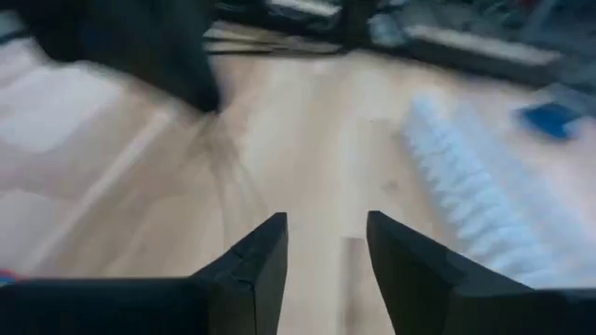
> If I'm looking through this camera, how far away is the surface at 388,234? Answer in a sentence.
The surface at 388,234 lies at roughly 8.6cm from the camera.
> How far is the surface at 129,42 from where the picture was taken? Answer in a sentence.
The camera is separated from the surface at 129,42 by 8.2cm.
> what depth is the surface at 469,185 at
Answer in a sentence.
Looking through the camera, the surface at 469,185 is about 21.0cm away.
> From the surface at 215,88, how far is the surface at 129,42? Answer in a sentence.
The straight-line distance between the surface at 215,88 and the surface at 129,42 is 2.7cm.
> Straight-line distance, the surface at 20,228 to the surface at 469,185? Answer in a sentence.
The distance of the surface at 20,228 from the surface at 469,185 is about 28.7cm.
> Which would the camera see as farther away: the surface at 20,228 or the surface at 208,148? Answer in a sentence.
Of the surface at 20,228 and the surface at 208,148, the one sitting further away is the surface at 208,148.
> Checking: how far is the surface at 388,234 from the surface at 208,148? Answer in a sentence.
Measured in 3D, the distance from the surface at 388,234 to the surface at 208,148 is 19.7cm.
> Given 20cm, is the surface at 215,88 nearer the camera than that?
Yes
